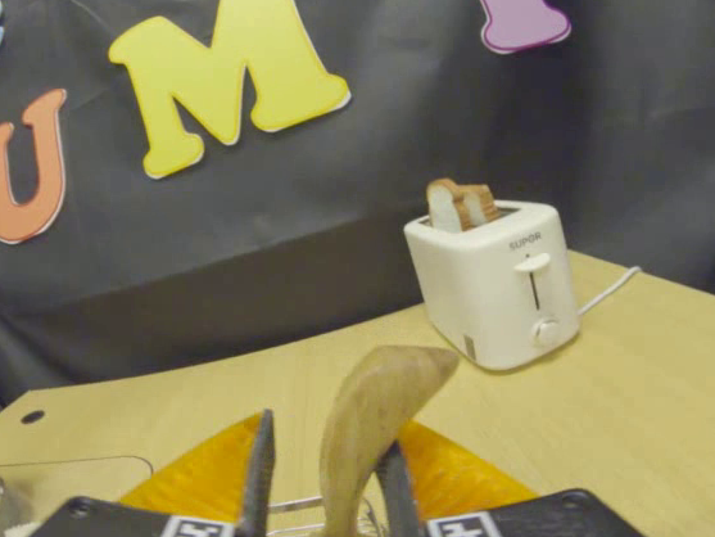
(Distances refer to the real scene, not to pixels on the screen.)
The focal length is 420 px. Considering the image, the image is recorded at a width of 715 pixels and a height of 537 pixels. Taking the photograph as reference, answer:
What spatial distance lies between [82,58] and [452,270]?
2.535ft

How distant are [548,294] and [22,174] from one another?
94.4cm

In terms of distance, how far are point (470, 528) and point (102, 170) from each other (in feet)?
2.536

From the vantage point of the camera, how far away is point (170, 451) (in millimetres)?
419

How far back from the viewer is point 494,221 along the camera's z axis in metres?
0.433

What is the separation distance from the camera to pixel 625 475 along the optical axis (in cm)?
22.0

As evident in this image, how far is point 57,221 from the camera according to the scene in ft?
2.152

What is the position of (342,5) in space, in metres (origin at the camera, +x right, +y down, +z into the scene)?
(-0.011, -0.442, 0.517)

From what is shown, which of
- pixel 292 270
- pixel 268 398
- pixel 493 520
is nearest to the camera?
pixel 493 520

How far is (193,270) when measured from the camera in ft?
2.109

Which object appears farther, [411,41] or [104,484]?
[411,41]

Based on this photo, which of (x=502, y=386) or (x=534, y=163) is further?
(x=534, y=163)

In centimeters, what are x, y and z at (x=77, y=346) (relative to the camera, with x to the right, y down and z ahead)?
(-57.4, 18.8, 72.2)

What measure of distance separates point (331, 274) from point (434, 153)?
0.253 meters

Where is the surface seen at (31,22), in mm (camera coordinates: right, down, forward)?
(-705, -628, 564)

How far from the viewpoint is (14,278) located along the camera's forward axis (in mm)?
690

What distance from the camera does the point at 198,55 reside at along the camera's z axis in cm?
55.8

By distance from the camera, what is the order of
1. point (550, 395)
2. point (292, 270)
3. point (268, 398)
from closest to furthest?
point (550, 395) → point (268, 398) → point (292, 270)

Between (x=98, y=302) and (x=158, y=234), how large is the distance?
0.213m

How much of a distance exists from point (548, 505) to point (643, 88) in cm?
74.3

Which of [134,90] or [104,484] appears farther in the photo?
[134,90]

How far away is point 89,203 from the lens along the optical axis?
0.640 metres

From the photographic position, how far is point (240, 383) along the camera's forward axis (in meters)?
0.572
